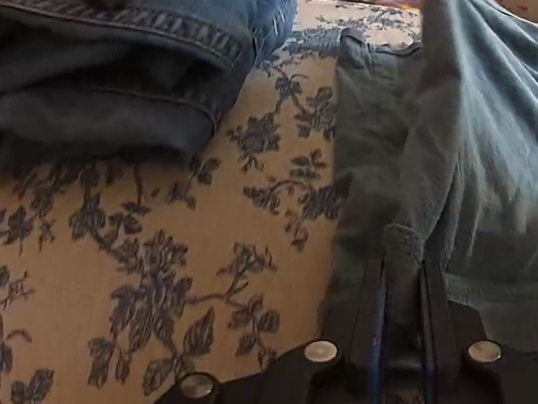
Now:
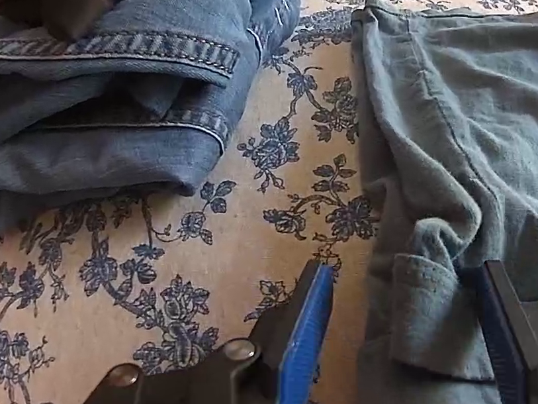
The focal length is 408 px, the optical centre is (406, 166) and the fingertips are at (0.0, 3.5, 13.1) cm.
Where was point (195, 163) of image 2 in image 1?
[190, 137]
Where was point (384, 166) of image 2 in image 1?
[357, 160]
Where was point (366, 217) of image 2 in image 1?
[333, 202]
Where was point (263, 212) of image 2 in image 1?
[243, 189]
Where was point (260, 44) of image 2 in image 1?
[257, 46]
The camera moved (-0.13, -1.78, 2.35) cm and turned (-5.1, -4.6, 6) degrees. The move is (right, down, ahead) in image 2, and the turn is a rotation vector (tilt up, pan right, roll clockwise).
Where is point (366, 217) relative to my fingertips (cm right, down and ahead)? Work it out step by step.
In image 1: (333, 202)
Lens distortion: small
Corrected for the turn = (333, 202) rotated by (5.1, 4.6, -6) degrees = (369, 171)
Parallax in y = 171 - 217 = -46 px
Pixels from centre = 171 - 166 = 5 px
Depth = (focal length * move down - pixels from centre * move ahead) / parallax = (408 * (-1.78) - 5 * 2.35) / (-46) = (-726.24 - 11.75) / (-46) = -737.99 / (-46) = 16.0 cm
Right of the camera = (x - centre x) * depth / focal length = (366 - 406) * 16.0 / 408 = -1.6 cm
Down from the camera = (y - centre y) * depth / focal length = (217 - 166) * 16.0 / 408 = 2.0 cm
Offset = (right, down, depth) - fingertips = (-1.6, 2.0, 16.0) - (0.0, 3.5, 13.1) = (-1.6, -1.5, 2.9) cm
Between the fingers? no
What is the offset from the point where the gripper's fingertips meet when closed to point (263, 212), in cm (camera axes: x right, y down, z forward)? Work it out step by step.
In image 1: (243, 189)
Lens distortion: small
Corrected for the turn = (243, 189) rotated by (5.1, 4.6, -6) degrees = (282, 167)
Parallax in y = 167 - 212 = -45 px
Pixels from centre = 167 - 166 = 1 px
Depth = (focal length * move down - pixels from centre * move ahead) / parallax = (408 * (-1.78) - 1 * 2.35) / (-45) = (-726.24 - 2.35) / (-45) = -728.59 / (-45) = 16.2 cm
Right of the camera: about -6.0 cm
Down from the camera: about 1.9 cm
Offset = (right, down, depth) - fingertips = (-6.0, 1.9, 16.2) - (0.0, 3.5, 13.1) = (-6.0, -1.6, 3.1) cm
Between the fingers? no
